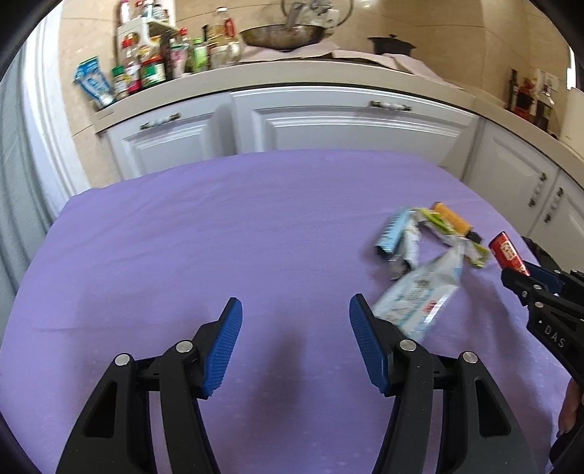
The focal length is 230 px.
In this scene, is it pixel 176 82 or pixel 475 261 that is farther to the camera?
pixel 176 82

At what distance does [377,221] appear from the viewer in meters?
0.23

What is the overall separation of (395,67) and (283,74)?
0.36m

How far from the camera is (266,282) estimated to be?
176 mm

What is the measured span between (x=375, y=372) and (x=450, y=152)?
798 mm

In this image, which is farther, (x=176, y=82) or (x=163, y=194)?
(x=176, y=82)

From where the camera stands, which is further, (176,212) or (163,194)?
(163,194)

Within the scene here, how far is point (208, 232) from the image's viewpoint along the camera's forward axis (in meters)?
0.22

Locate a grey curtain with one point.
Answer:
(12, 182)

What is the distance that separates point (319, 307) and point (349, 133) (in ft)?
1.67

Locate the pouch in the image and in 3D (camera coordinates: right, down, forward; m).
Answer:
(418, 298), at (0.088, 0.042, 0.136)

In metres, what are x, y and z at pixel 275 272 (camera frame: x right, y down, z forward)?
(-0.013, 0.029, 0.184)

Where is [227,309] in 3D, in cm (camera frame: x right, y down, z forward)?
(-3.1, 3.5, 10.3)

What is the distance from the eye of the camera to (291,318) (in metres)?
0.15

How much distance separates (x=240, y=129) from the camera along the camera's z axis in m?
0.49

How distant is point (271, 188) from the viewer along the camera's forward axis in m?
0.28

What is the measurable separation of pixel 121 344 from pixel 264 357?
0.396 ft

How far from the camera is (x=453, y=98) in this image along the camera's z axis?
48.1cm

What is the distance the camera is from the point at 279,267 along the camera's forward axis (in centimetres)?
18.8
